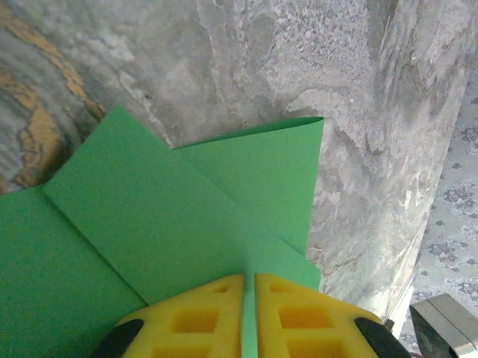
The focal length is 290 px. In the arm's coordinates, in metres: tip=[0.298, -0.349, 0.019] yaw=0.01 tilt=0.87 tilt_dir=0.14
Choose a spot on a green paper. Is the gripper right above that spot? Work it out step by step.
Green paper: pixel (63, 297)
Where the gripper would land: (234, 282)
Error right in the picture ≈ -0.047 m
Error up in the picture ≈ 0.026 m, after correcting for the viewing angle (in raw pixels, the point is below the landing spot)
Picture right, in the arm's axes = (cos(yaw), sin(yaw)) = (cos(0.01), sin(0.01)) = (1.000, 0.010)
Picture up, in the arm's axes = (-sin(yaw), cos(yaw)) = (-0.010, 1.000)
Move = error right · picture right + error up · picture up = -0.047 · (1.000, 0.010) + 0.026 · (-0.010, 1.000) = (-0.047, 0.026) m
Goal = tip + move = (0.298, -0.349) + (-0.047, 0.026) = (0.251, -0.323) m
Distance to move = √((-0.047)² + 0.026²) = 0.054 m
Lined up (within 0.02 m)? 0.054 ≥ 0.02, so no
